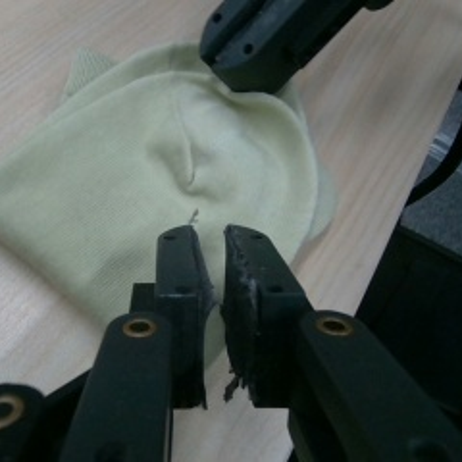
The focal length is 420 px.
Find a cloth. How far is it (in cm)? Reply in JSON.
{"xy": [154, 164], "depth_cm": 11.3}
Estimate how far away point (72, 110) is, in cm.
12.0
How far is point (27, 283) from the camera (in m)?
0.118
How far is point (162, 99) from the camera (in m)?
0.123
